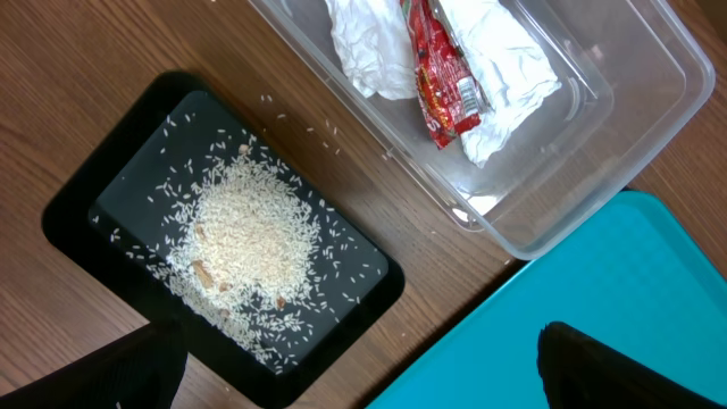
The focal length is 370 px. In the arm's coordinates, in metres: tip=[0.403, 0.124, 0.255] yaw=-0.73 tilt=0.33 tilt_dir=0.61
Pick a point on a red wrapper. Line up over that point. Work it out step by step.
Red wrapper: pixel (450, 100)
Spot straight below the gripper: (342, 202)
Error right in the image ≈ 0.093 m
Error up in the image ≈ 0.094 m
Image right, in the arm's axes = (cos(yaw), sin(yaw)) = (cos(-0.73), sin(-0.73)) = (0.745, -0.667)
Image up, in the arm's axes = (-sin(yaw), cos(yaw)) = (0.667, 0.745)
Move = error right * image right + error up * image up = 0.093 * (0.745, -0.667) + 0.094 * (0.667, 0.745) = (0.132, 0.008) m
New position = tip + move = (0.403, 0.124) + (0.132, 0.008) = (0.535, 0.132) m
Length of the move = sqrt(0.132^2 + 0.008^2) = 0.132 m
Lined up to begin with (within 0.02 m)? 0.132 >= 0.02, so no
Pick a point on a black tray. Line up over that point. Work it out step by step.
Black tray: pixel (99, 205)
Spot straight below the gripper: (342, 202)
Error right in the image ≈ -0.226 m
Error up in the image ≈ -0.002 m
Image right, in the arm's axes = (cos(yaw), sin(yaw)) = (cos(-0.73), sin(-0.73)) = (0.745, -0.667)
Image up, in the arm's axes = (-sin(yaw), cos(yaw)) = (0.667, 0.745)
Move = error right * image right + error up * image up = -0.226 * (0.745, -0.667) + (-0.002) * (0.667, 0.745) = (-0.170, 0.149) m
New position = tip + move = (0.403, 0.124) + (-0.170, 0.149) = (0.233, 0.273) m
Length of the move = sqrt((-0.170)^2 + 0.149^2) = 0.226 m
Lined up to begin with (within 0.02 m)? 0.226 >= 0.02, so no
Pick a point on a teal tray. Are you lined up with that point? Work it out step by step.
Teal tray: pixel (627, 282)
Spot straight below the gripper: (342, 202)
Error right in the image ≈ 0.299 m
Error up in the image ≈ -0.082 m
Image right, in the arm's axes = (cos(yaw), sin(yaw)) = (cos(-0.73), sin(-0.73)) = (0.745, -0.667)
Image up, in the arm's axes = (-sin(yaw), cos(yaw)) = (0.667, 0.745)
Move = error right * image right + error up * image up = 0.299 * (0.745, -0.667) + (-0.082) * (0.667, 0.745) = (0.168, -0.261) m
New position = tip + move = (0.403, 0.124) + (0.168, -0.261) = (0.571, -0.137) m
Length of the move = sqrt(0.168^2 + (-0.261)^2) = 0.310 m
Lined up (within 0.02 m)? 0.310 >= 0.02, so no
